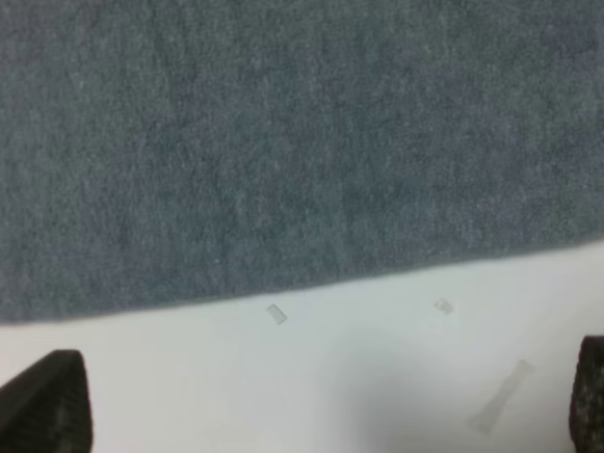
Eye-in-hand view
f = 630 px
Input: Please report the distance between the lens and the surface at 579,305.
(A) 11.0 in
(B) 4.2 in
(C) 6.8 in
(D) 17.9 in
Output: A
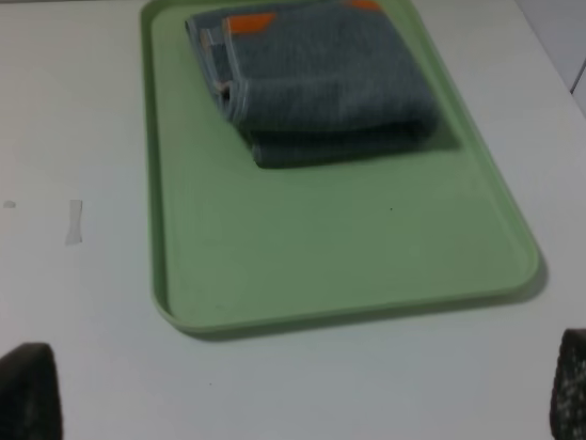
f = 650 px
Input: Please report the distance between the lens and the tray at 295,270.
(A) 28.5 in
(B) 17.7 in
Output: B
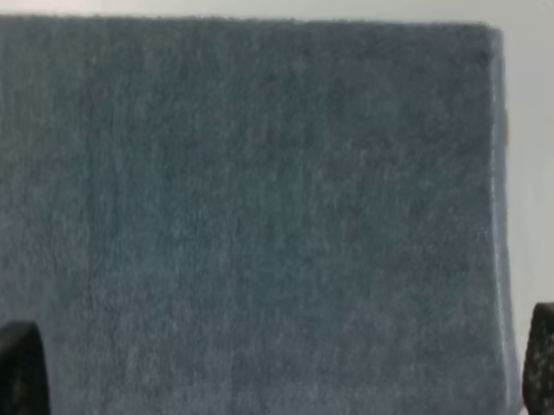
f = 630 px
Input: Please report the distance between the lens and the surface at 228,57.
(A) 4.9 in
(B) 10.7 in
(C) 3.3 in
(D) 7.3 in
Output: B
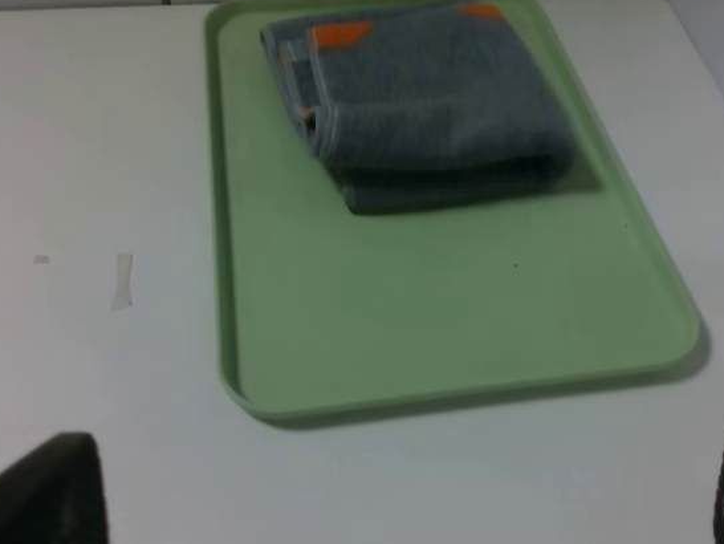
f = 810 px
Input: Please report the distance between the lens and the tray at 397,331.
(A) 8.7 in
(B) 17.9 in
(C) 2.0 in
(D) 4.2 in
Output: B
